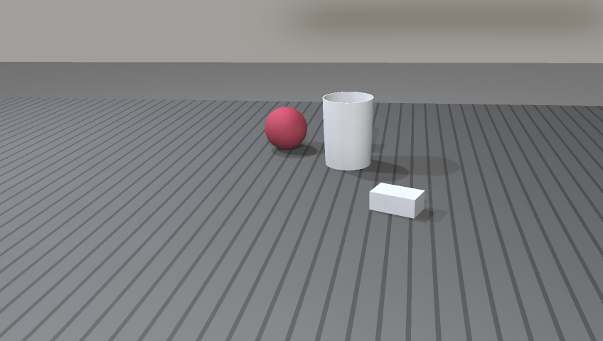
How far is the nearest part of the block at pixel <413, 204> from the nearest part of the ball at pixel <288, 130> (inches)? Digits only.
7.5
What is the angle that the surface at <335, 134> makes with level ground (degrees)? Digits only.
88
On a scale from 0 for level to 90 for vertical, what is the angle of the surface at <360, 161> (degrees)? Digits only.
88
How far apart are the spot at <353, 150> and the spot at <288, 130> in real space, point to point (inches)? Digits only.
4.2
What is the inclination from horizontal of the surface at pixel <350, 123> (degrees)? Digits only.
89
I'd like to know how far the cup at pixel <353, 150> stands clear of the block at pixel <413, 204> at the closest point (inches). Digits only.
3.9
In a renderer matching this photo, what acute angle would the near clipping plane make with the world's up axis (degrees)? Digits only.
20
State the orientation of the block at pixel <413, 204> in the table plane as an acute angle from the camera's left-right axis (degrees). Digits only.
31
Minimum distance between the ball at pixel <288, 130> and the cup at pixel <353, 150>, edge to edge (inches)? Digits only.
1.8
